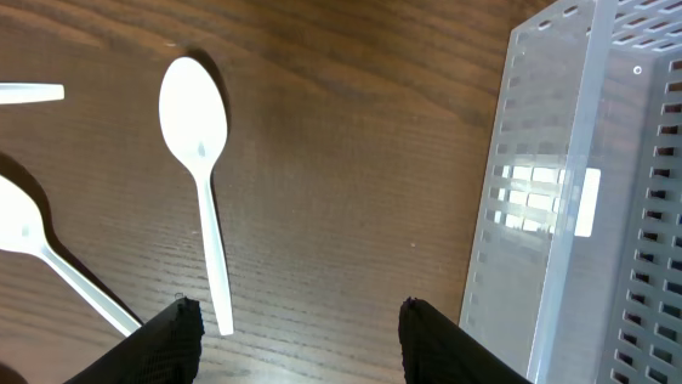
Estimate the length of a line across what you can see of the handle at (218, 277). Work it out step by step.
True size ≈ 9.9 cm
Opposite edges: (204, 179), (226, 334)
Size in pixels = sqrt((226 - 204)^2 + (334 - 179)^2) = 157 px
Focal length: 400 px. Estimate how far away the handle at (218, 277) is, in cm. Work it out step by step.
Depth = focal length * true size / size in pixels = 400 * 9.9 / 157 = 25.2 cm
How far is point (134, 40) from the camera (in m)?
0.231
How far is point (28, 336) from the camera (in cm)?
24.0
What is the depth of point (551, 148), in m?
0.187
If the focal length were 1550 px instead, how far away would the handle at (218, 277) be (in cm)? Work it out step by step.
Depth = focal length * true size / size in pixels = 1550 * 9.9 / 157 = 97.7 cm
